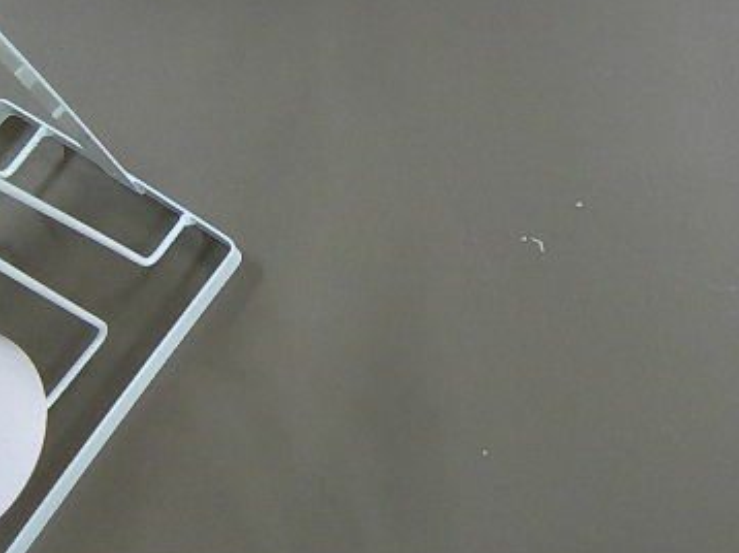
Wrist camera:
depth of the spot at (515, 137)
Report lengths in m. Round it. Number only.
0.43
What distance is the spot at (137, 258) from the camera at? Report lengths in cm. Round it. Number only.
41
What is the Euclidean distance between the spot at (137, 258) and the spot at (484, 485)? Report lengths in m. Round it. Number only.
0.17
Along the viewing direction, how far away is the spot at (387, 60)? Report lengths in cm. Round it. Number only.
44
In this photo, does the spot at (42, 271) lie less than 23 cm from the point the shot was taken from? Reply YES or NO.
NO
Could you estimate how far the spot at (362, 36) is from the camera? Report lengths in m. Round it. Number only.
0.45
